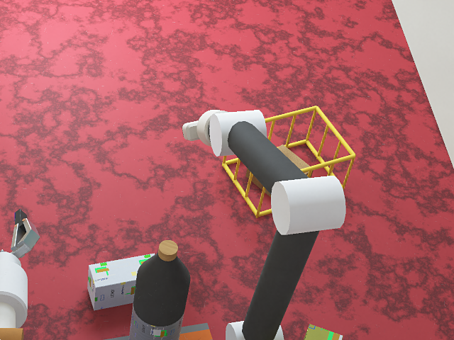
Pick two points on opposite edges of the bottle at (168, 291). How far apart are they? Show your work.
Physical size ≈ 8.5 cm
Endpoints: (135, 288), (187, 294)
Apparent size = √((187 - 135)² + (294 - 288)²) = 52 px
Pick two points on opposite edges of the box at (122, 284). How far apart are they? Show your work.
Physical size ≈ 8.6 cm
Endpoints: (118, 260), (126, 303)
Apparent size = √((126 - 118)² + (303 - 260)²) = 44 px
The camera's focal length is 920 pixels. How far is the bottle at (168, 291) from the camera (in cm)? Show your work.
Depth = focal length · physical size / apparent size = 920 · 8.5 / 52 = 150.4 cm
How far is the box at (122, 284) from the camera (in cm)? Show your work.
Depth = focal length · physical size / apparent size = 920 · 8.6 / 44 = 179.8 cm
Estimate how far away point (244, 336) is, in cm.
153.2
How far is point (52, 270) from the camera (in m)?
1.75
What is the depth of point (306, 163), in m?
2.01
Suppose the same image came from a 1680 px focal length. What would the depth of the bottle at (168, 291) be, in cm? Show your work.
Depth = focal length · physical size / apparent size = 1680 · 8.5 / 52 = 274.6 cm
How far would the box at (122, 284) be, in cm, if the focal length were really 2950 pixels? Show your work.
Depth = focal length · physical size / apparent size = 2950 · 8.6 / 44 = 576.6 cm
